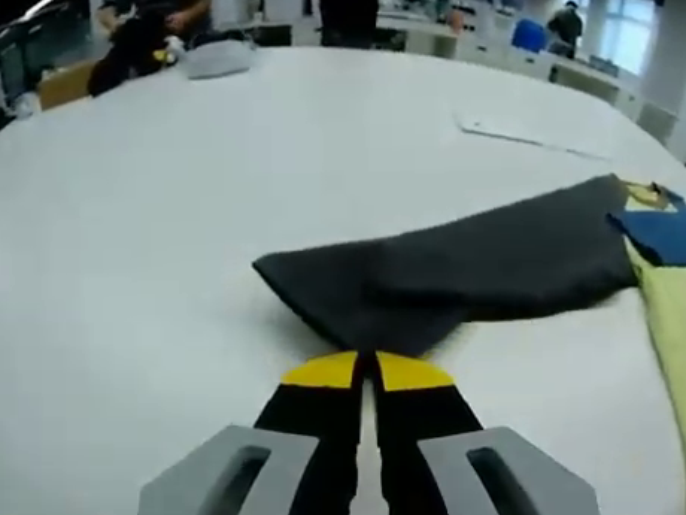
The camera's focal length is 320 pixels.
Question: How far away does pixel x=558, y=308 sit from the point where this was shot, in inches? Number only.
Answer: 7.3

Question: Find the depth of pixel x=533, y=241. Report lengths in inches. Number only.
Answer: 8.6

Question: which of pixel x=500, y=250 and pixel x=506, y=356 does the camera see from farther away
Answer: pixel x=500, y=250

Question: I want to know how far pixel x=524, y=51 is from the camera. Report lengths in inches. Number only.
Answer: 65.0

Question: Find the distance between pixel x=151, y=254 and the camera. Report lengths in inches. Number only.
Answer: 8.3

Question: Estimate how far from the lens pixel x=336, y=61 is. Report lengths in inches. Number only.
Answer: 25.9

